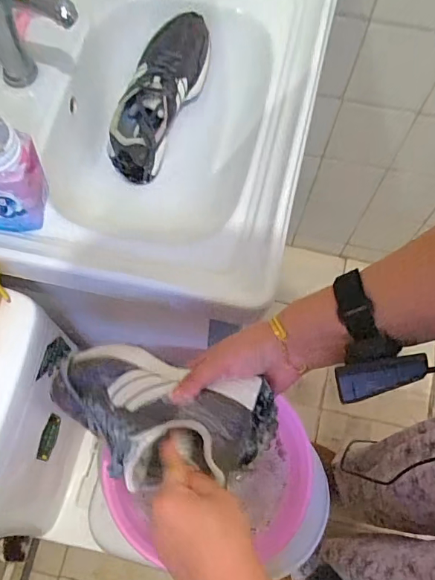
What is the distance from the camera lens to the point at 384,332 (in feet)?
1.250

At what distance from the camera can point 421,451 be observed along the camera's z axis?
2.265 ft

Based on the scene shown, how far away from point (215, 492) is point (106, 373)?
0.603 feet

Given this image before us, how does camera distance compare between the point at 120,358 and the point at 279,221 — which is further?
the point at 279,221

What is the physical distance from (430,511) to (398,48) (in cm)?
84.7

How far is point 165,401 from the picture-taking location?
406mm

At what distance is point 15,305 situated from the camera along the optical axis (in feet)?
2.035

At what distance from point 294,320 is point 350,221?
1.120 meters

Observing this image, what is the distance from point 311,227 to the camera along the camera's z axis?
1.469m

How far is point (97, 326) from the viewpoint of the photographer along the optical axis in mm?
766

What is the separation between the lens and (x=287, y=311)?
42.4cm

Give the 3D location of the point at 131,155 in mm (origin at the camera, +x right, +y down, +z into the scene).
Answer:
(-143, -193, 811)

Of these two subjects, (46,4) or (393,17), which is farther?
(393,17)

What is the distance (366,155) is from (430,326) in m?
0.961

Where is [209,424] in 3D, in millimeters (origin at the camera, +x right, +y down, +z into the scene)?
(-7, 126, 378)

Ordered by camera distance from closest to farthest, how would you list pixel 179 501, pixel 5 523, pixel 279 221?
pixel 179 501
pixel 279 221
pixel 5 523

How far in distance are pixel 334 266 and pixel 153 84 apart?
97.2cm

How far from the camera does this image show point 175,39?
2.822 feet

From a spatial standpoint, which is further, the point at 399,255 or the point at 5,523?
the point at 5,523

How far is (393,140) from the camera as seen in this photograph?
1233mm

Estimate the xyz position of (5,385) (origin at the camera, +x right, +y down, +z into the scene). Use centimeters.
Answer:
(-28.3, 13.9, 57.4)

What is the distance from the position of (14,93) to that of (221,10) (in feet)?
1.259

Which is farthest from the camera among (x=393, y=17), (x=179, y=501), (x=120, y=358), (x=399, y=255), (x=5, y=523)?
(x=393, y=17)
